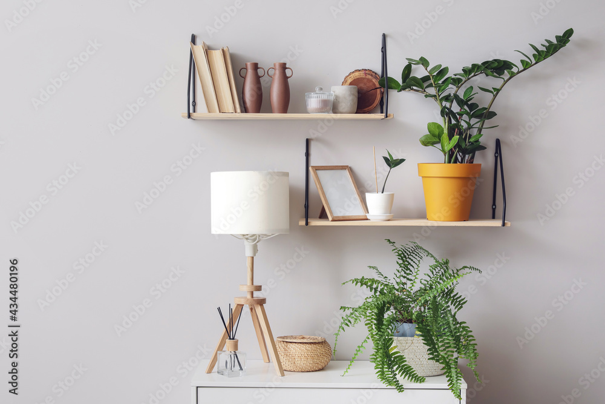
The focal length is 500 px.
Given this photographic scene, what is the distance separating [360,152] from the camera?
2.16 meters

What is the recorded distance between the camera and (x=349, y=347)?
2.16 meters

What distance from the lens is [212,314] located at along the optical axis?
2.17m

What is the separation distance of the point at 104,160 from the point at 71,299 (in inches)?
24.4

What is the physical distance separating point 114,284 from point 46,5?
1237 mm

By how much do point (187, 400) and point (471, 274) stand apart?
53.3 inches

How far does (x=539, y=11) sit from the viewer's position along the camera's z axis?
2125 millimetres

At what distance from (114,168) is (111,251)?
363 mm

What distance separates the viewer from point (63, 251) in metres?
2.16

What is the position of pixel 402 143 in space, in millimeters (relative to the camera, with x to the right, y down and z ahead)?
(432, -255, 2156)

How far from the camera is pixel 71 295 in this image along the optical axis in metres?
2.16

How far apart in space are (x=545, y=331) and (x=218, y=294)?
1433 mm

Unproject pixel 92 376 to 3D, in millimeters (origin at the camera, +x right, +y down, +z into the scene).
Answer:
(-914, 758, 2160)

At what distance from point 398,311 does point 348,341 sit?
13.9 inches

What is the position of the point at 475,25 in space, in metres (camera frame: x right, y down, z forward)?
(0.74, -0.76, 2.13)

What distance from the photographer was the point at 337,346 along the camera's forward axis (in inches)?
85.2

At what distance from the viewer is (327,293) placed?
2.17 metres

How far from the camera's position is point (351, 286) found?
2.17m
